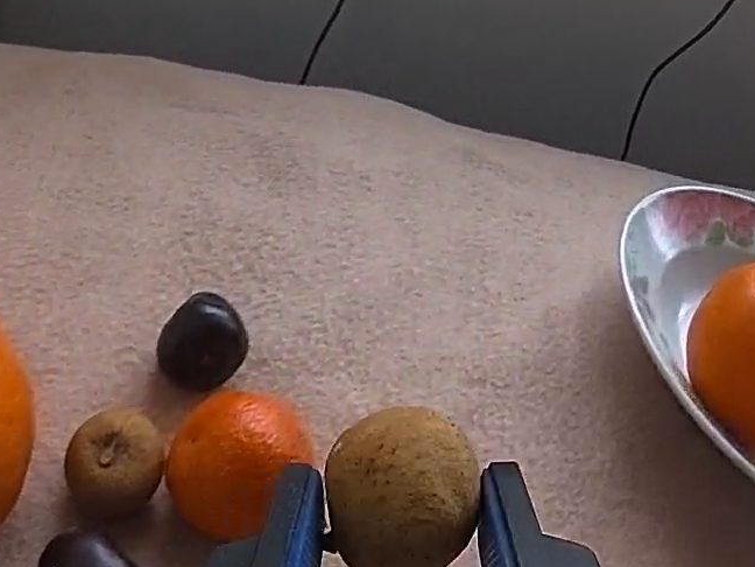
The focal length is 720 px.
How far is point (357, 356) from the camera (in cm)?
22.5
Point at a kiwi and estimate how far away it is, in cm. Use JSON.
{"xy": [404, 469], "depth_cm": 11.2}
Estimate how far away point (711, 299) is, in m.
0.229
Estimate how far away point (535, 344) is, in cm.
24.9
